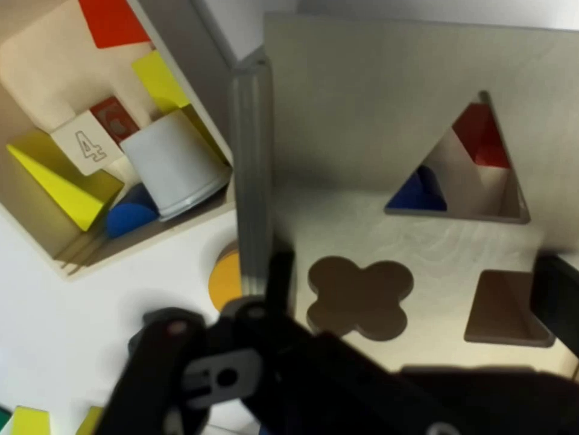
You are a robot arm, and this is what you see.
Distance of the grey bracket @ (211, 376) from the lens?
11.4 cm.
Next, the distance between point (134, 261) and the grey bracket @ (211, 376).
23.2 cm.
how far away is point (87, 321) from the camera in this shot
36.3 cm.
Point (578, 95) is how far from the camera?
11.8 cm.
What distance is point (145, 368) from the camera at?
9.7 cm.
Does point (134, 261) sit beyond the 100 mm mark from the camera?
Yes.
